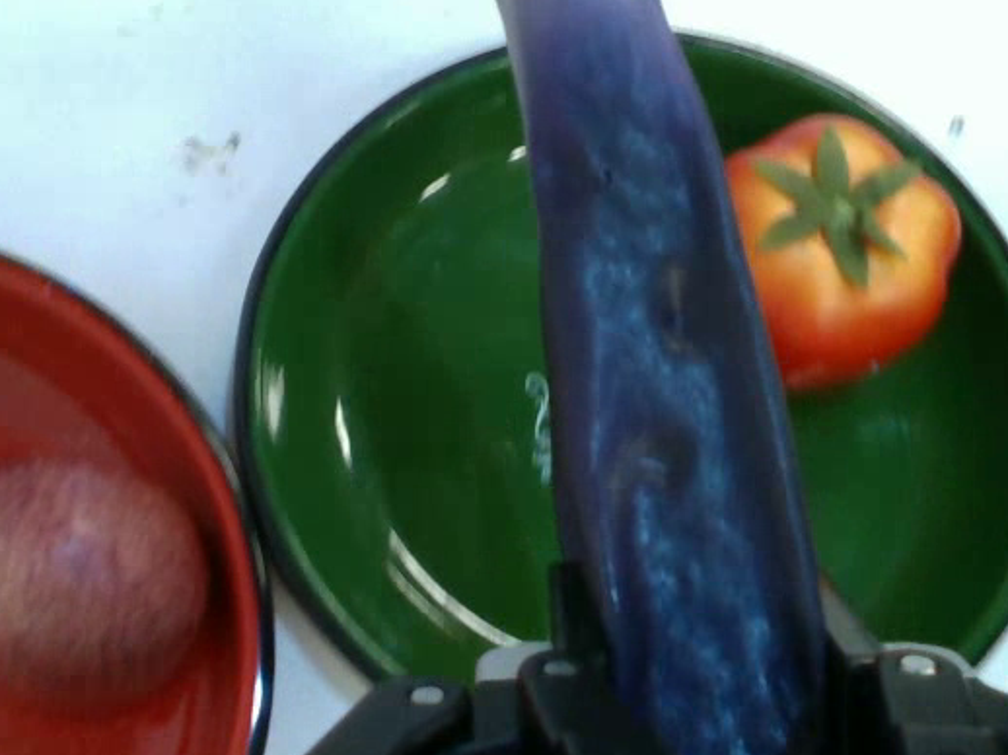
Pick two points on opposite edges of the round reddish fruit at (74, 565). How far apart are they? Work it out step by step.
True span ≈ 5.7 cm
Opposite edges: (61, 699), (85, 459)
Apparent span = √((85 − 61)² + (699 − 459)²) = 241 px
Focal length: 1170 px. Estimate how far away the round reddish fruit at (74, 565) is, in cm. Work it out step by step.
Distance = focal length × true span / apparent span = 1170 × 5.7 / 241 = 27.7 cm
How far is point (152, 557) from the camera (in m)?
0.279
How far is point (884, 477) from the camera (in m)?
0.343
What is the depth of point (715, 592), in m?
0.153
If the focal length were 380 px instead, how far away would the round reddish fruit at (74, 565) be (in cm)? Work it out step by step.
Distance = focal length × true span / apparent span = 380 × 5.7 / 241 = 9.0 cm
